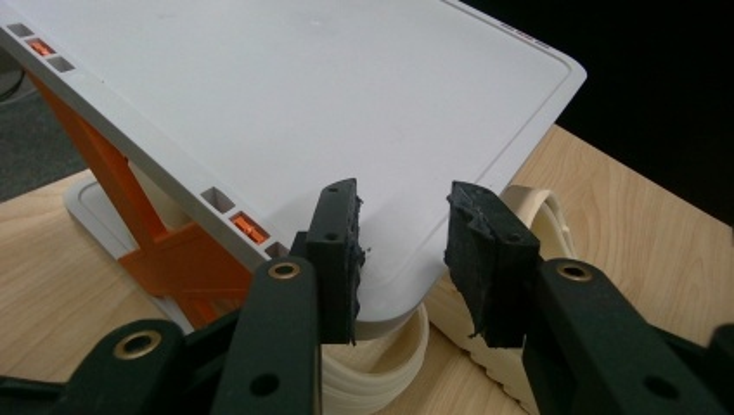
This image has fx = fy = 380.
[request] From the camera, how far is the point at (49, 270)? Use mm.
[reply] 249 mm
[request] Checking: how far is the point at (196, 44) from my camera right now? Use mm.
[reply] 161 mm
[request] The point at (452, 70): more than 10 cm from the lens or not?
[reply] yep
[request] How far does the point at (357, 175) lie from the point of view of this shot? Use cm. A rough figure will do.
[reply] 12 cm
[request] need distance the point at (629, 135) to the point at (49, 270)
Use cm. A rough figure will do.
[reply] 88 cm
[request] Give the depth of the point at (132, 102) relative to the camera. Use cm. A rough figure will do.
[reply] 13 cm
